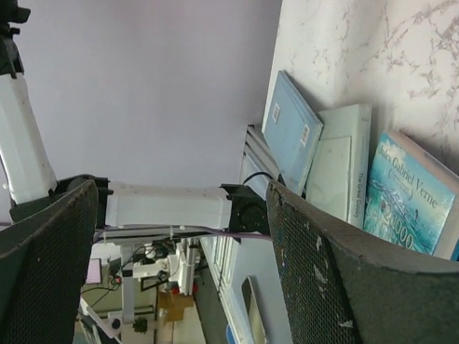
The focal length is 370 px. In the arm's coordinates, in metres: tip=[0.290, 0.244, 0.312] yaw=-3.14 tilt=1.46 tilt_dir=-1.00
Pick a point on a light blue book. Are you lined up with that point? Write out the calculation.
Light blue book: at (422, 208)
Going straight down, the gripper lands: right of the picture
Gap right in the picture ≈ -0.130 m
Gap up in the picture ≈ -0.024 m
Picture right, in the arm's axes = (cos(yaw), sin(yaw)) = (cos(-3.14), sin(-3.14)) = (-1.000, -0.002)
Picture up, in the arm's axes = (-sin(yaw), cos(yaw)) = (0.002, -1.000)
Move = gap right · picture right + gap up · picture up = -0.130 · (-1.000, -0.002) + (-0.024) · (0.002, -1.000) = (0.130, 0.024) m
Goal = tip + move = (0.290, 0.244) + (0.130, 0.024) = (0.420, 0.268) m
Length of the move = √(0.130² + 0.024²) = 0.132 m
Lined up (within 0.02 m)? 0.132 ≥ 0.02, so no
